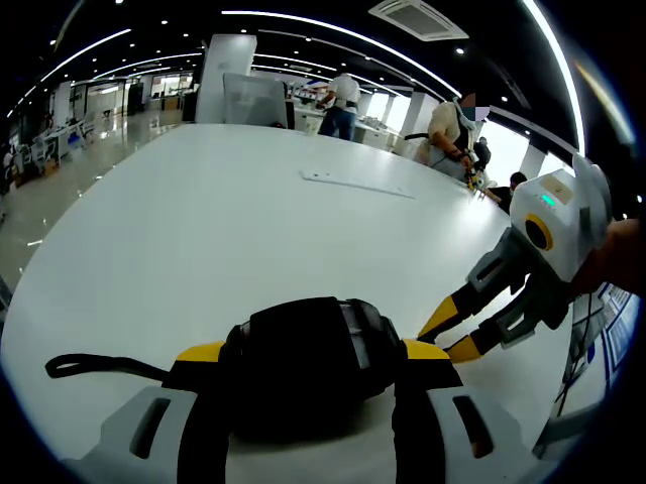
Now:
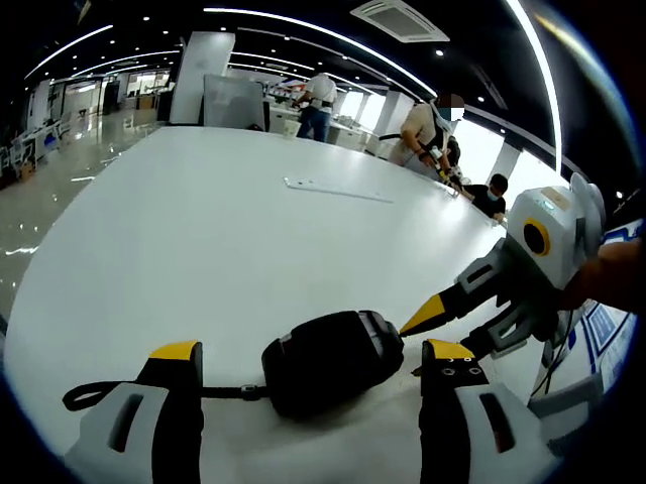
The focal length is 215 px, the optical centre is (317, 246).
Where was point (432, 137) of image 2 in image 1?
[457, 136]
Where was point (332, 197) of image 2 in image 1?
[349, 190]
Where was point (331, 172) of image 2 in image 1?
[351, 168]
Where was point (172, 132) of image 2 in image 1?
[191, 129]
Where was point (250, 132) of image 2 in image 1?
[271, 129]
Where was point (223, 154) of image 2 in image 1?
[240, 149]
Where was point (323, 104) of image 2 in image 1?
[347, 104]
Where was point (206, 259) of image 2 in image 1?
[206, 245]
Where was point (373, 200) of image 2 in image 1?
[394, 195]
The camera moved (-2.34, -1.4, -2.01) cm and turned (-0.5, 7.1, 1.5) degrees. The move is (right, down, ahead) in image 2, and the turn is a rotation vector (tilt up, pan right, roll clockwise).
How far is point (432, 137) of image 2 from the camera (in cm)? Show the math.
Same point in image 1: (457, 136)
Lens distortion: too large to triangulate
Depth by eye: about 125.1 cm
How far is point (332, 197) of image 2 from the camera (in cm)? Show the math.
Same point in image 1: (349, 190)
Lens distortion: small
Corrected for the turn = (349, 190) rotated by (0.5, -7.1, -1.5) degrees = (321, 188)
Shift in x = 321 - 332 = -11 px
Pixels from centre = 321 - 317 = 4 px
Depth = (focal length * move right - pixels from centre * move ahead) / shift = (215 * (-2.34) - 4 * (-2.01)) / (-11) = (-503.1 - (-8.04)) / (-11) = -495.06 / (-11) = 45.0 cm
